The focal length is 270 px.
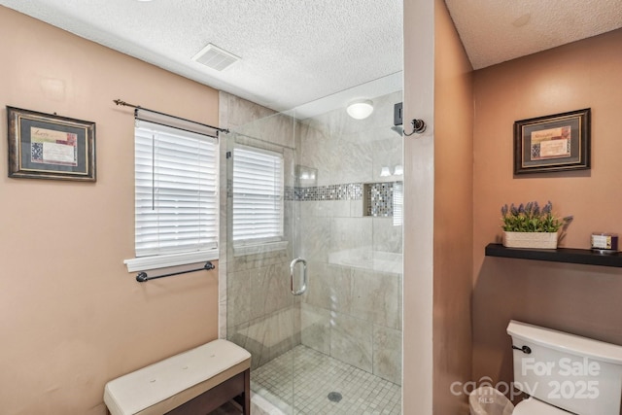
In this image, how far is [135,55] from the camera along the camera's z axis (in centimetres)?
179

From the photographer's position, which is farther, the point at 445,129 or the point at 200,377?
the point at 200,377

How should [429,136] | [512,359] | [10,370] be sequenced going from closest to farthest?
[429,136] → [10,370] → [512,359]

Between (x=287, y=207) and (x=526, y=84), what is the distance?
6.15 ft

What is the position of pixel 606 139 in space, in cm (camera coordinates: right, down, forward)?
(163, -37, 147)

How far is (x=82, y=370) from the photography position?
1582 millimetres

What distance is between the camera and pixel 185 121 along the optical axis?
204 centimetres

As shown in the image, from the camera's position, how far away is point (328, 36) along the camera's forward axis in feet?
5.14

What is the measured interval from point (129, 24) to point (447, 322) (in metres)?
2.32

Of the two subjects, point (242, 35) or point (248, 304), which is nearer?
point (242, 35)

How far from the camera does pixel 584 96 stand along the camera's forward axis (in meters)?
1.53

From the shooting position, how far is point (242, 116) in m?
2.46

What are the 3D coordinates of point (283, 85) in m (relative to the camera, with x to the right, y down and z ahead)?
(-0.23, -1.00, 2.20)

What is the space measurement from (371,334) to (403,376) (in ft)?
3.02

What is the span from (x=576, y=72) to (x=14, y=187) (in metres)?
3.15

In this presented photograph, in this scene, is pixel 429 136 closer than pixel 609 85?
Yes

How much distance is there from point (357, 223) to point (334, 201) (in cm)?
26

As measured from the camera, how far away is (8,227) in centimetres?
136

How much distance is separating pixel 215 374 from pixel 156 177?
1398 mm

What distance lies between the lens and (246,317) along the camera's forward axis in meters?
2.38

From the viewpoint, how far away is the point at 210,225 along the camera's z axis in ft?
7.37

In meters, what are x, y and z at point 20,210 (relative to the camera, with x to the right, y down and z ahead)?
(-1.51, 0.02, 1.40)

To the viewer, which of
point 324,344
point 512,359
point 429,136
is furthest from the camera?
point 324,344
